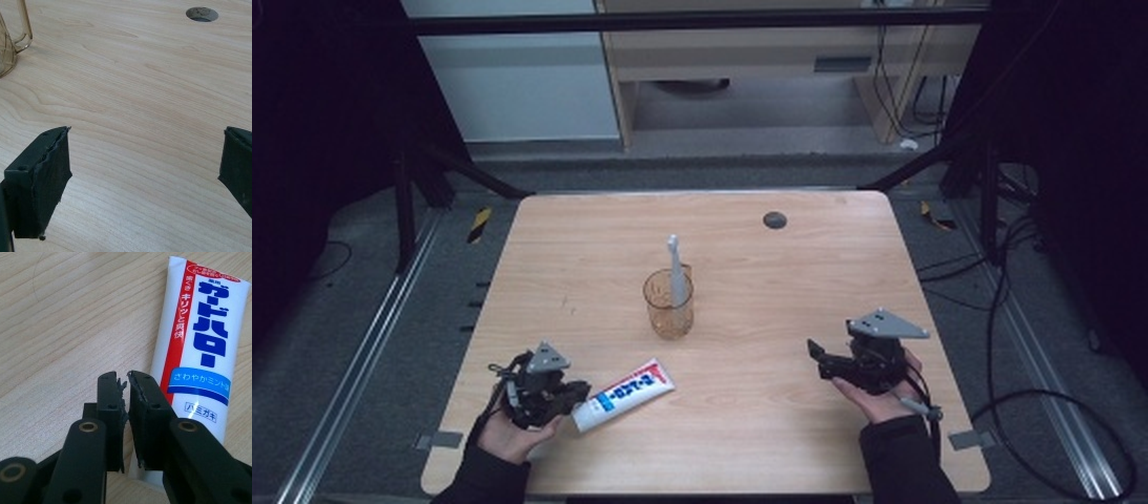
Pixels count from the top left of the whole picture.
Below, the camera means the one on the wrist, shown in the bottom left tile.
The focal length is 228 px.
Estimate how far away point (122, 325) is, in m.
0.153
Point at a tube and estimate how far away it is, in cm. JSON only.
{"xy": [199, 341], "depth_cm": 12.4}
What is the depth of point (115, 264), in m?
0.172
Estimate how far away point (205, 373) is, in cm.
11.8
